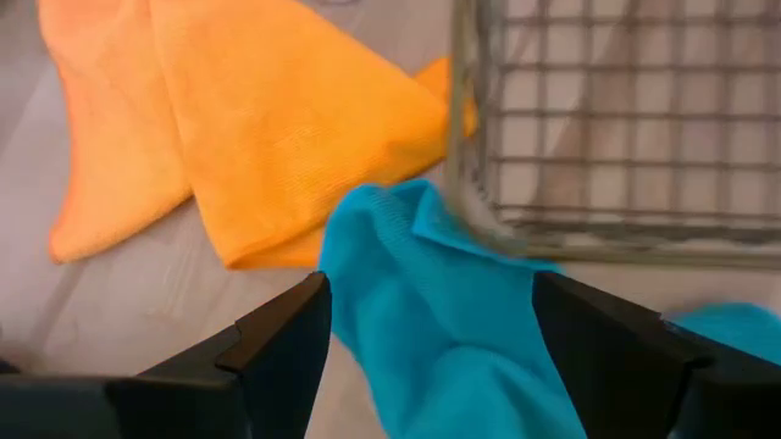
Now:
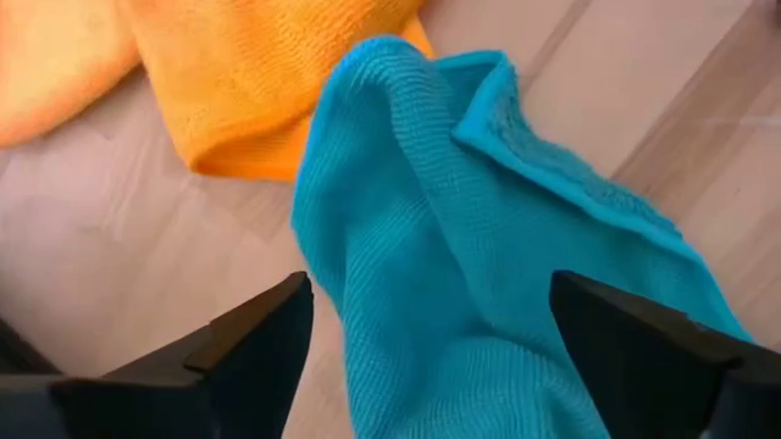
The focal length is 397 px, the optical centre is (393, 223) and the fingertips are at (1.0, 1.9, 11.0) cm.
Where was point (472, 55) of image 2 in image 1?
[411, 182]
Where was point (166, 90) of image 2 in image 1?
[209, 213]
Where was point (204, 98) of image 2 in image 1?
[237, 220]
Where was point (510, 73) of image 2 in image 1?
[436, 191]
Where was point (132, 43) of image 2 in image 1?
[189, 181]
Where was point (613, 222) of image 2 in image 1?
[514, 264]
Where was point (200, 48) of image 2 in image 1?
[235, 192]
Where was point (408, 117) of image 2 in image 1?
[384, 228]
